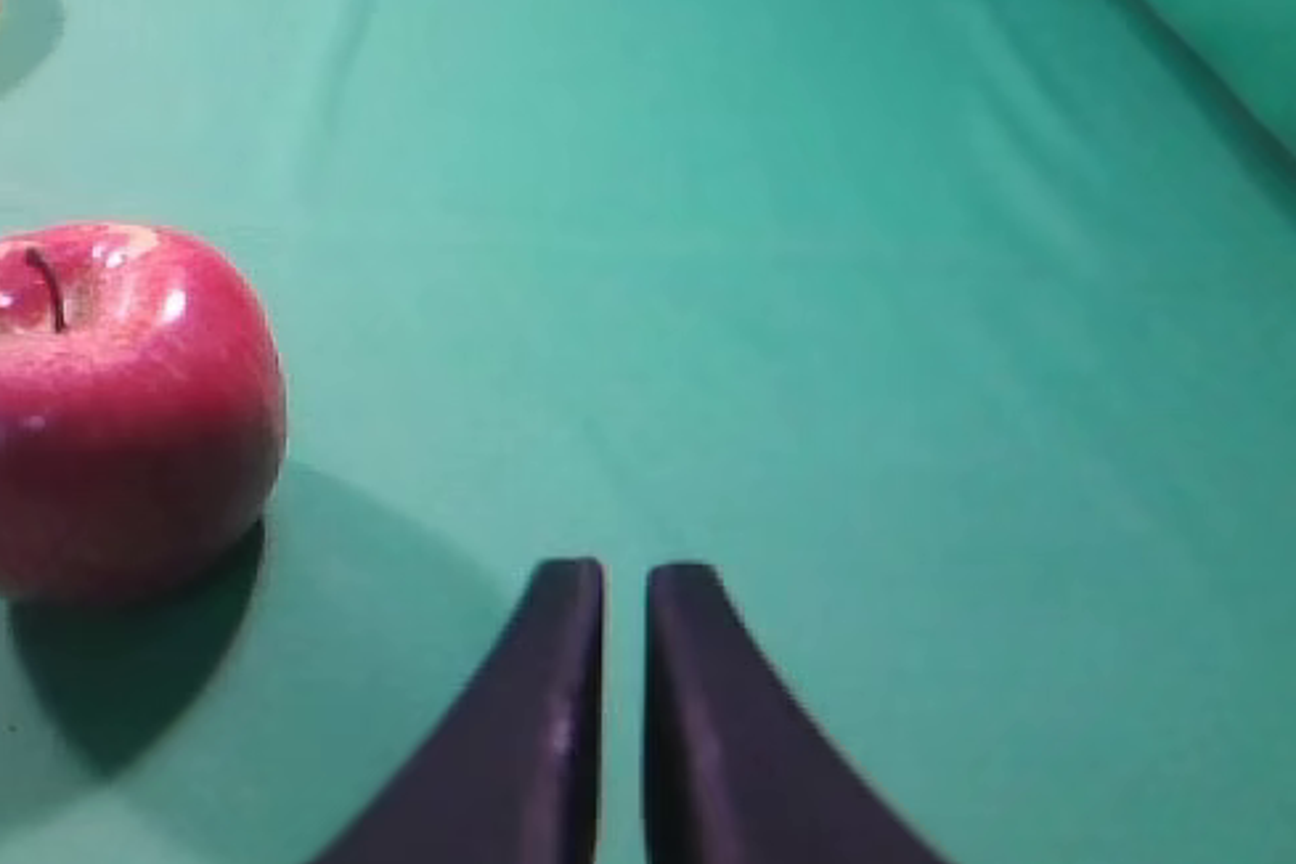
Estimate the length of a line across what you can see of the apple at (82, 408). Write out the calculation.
Physical size ≈ 7.8 cm
Opposite edges: (82, 223), (82, 602)
Size in pixels = 602 − 223 = 379 px
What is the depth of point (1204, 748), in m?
0.266
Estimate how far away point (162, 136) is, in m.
0.431
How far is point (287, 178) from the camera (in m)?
0.414
